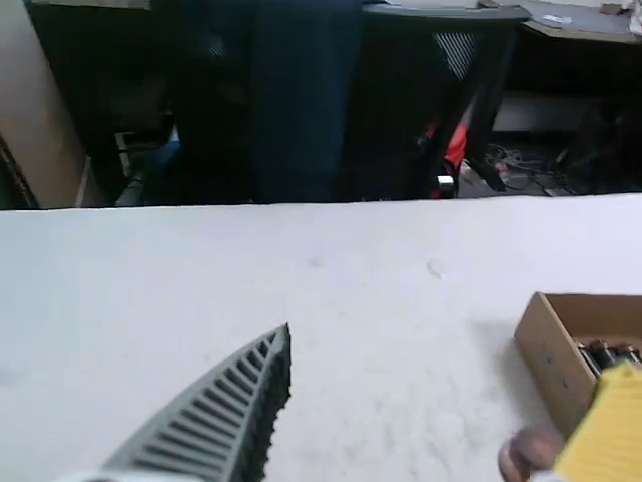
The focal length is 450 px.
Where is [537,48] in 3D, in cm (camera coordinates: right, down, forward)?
(101.4, -91.9, 214.6)

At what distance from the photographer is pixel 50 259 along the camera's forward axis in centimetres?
40.8

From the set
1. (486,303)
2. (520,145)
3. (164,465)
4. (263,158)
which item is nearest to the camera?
(164,465)

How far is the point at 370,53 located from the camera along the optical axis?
0.555m

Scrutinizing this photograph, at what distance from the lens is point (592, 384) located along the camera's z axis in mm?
283

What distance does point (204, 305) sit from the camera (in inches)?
14.71

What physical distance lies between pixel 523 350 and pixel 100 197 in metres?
1.527

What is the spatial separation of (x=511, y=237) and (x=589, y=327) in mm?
137

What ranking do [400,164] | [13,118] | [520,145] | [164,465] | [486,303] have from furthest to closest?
1. [520,145]
2. [13,118]
3. [400,164]
4. [486,303]
5. [164,465]

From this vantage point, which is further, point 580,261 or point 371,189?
point 371,189

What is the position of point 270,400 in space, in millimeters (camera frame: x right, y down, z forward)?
(-12, 35, 102)

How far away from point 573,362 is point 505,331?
76mm

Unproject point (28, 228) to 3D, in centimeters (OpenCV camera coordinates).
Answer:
(-28.5, -1.5, 44.1)

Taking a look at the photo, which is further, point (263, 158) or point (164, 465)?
point (263, 158)

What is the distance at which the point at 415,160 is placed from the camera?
80.0 centimetres

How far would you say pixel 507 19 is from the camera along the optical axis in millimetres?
589

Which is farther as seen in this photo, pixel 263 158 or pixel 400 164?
pixel 400 164

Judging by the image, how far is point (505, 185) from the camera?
2013 mm

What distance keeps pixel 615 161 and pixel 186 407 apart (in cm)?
234.2

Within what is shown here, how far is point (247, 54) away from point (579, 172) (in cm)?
210.7

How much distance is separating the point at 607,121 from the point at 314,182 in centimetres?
206.9

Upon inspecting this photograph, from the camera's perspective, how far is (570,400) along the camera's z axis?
30.1cm

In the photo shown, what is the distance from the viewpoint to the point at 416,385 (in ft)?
1.071
